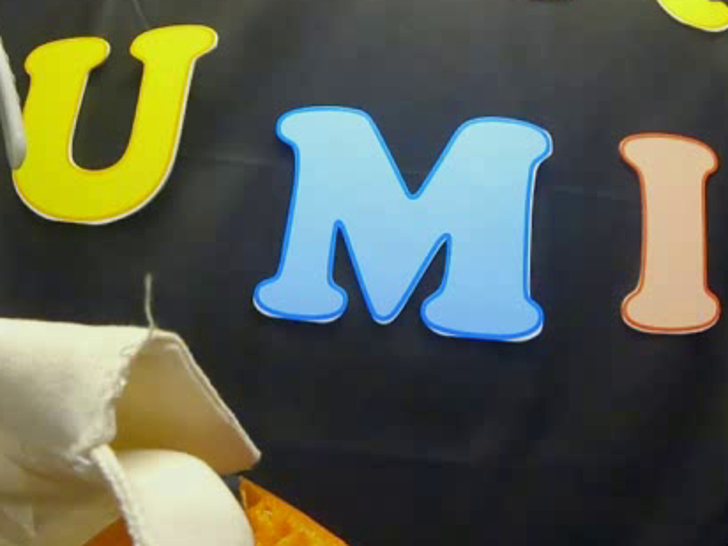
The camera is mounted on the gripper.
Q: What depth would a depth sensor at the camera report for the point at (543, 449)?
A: Around 64.3 centimeters.
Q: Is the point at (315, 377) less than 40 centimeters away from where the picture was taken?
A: Nope.
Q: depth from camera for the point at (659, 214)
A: Around 67.5 centimeters.
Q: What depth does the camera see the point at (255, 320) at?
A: Around 64.2 centimeters.
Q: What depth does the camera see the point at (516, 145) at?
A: Around 67.9 centimeters.
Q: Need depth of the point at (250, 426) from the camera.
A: Around 62.9 centimeters.
